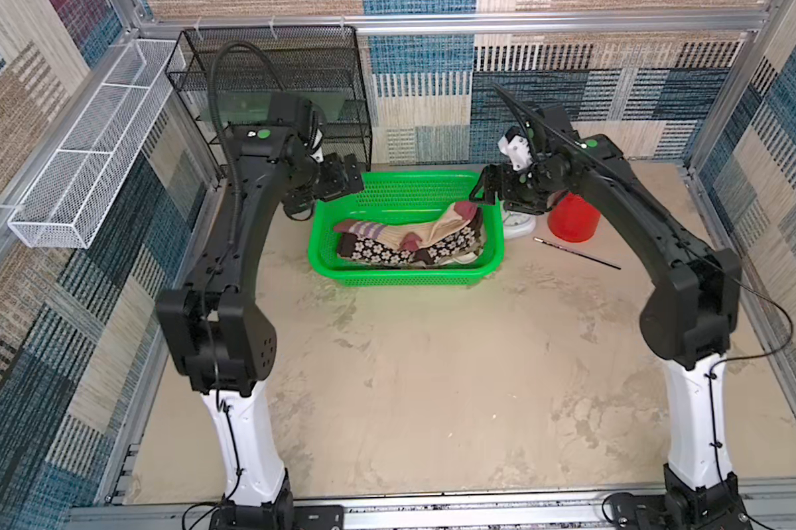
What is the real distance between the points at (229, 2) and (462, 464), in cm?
91.0
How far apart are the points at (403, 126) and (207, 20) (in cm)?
45.4
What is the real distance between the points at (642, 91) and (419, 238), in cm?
59.6
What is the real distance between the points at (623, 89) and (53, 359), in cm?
116.3
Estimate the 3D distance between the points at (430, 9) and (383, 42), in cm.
11.8
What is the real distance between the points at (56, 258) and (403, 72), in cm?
69.7
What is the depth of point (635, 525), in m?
0.747
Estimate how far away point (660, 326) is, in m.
0.580
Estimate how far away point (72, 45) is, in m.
0.799
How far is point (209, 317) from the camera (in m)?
0.558
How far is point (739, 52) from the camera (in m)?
1.035
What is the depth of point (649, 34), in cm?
101.0
